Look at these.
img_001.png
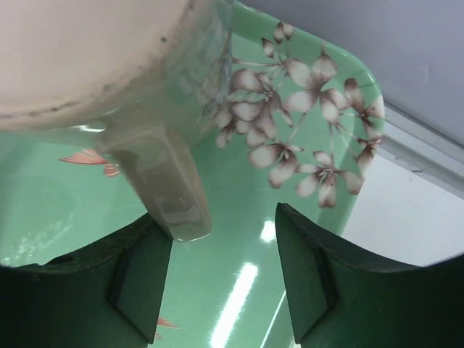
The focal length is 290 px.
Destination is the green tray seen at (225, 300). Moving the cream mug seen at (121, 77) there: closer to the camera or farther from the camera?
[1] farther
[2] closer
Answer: 1
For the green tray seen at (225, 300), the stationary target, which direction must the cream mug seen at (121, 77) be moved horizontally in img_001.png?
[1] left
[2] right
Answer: 2
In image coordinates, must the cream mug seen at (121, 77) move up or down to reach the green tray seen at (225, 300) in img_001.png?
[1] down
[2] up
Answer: 1
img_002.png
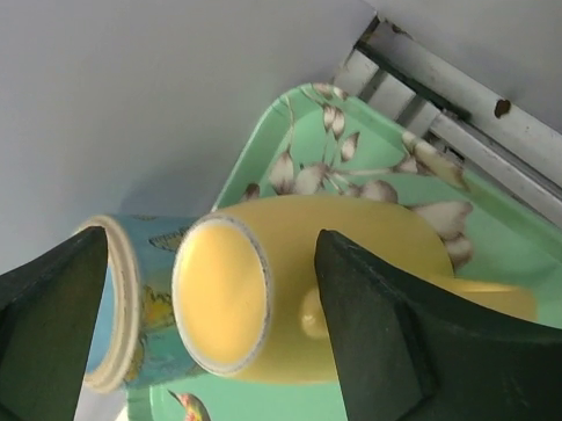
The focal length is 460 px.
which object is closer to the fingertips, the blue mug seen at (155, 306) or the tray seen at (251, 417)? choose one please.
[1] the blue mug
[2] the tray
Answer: 1
